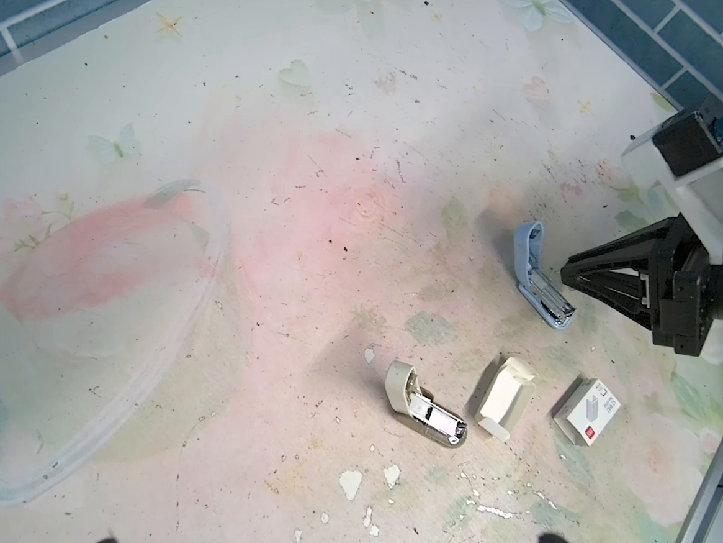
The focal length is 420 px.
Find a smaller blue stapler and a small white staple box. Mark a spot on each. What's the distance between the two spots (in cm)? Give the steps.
Smaller blue stapler: pixel (554, 308), depth ≈ 40.7 cm
Small white staple box: pixel (587, 412), depth ≈ 37.6 cm
Gap in the image plane ≈ 8.8 cm
Depth gap = 40.7 - 37.6 = 3.1 cm
Distance = √(gap in the image plane² + depth gap²) = √(8.8² + 3.1²) = 9.3 cm
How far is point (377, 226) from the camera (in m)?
0.41
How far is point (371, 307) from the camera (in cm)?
38.3
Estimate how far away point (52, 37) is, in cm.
41.2
